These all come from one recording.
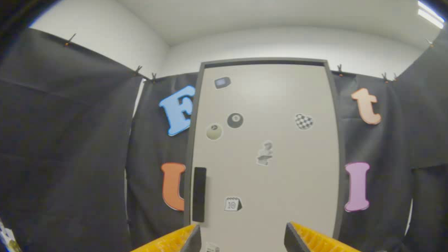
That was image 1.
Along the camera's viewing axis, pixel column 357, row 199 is 729 mm out.
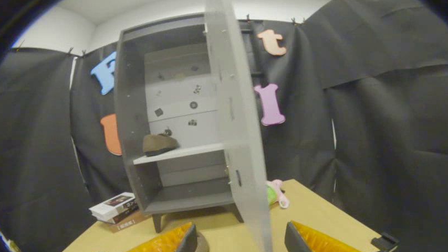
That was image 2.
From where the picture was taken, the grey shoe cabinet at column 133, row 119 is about 661 mm away.
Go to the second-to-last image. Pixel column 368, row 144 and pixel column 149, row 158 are 1442 mm apart.
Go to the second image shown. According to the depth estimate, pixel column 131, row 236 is 516 mm from the camera.
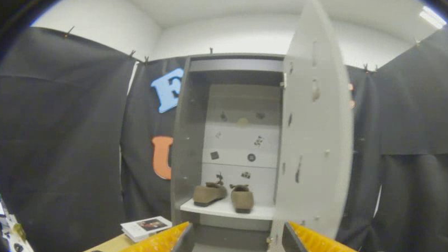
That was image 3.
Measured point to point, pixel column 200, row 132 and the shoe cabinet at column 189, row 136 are 125 mm apart.
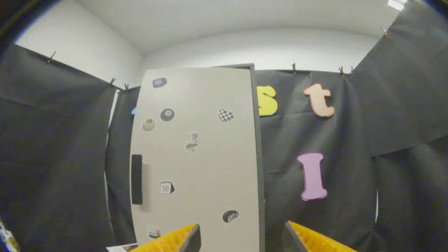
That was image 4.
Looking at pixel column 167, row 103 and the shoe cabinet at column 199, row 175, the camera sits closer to the shoe cabinet at column 199, row 175.
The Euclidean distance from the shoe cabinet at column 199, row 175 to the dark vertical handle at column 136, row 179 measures 173 mm.
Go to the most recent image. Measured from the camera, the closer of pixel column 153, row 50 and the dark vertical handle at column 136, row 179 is the dark vertical handle at column 136, row 179.
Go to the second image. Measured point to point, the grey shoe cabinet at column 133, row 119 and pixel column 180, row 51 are 474 mm apart.
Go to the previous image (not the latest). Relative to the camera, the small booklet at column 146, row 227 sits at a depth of 664 mm.
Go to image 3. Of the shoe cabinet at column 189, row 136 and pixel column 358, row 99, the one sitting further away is pixel column 358, row 99.
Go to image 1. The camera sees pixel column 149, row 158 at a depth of 1134 mm.
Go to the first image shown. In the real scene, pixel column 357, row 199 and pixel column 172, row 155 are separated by 1200 mm, point to point.
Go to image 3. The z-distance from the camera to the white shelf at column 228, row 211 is 537 mm.
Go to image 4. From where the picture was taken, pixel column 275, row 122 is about 1069 mm away.
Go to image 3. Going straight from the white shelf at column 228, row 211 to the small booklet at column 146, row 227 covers 471 mm.
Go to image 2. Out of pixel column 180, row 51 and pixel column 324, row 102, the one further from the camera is pixel column 324, row 102.
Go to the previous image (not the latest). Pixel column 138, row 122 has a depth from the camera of 1145 mm.
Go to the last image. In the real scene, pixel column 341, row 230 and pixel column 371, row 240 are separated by 272 mm, point to point.
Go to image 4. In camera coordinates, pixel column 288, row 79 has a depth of 1157 mm.
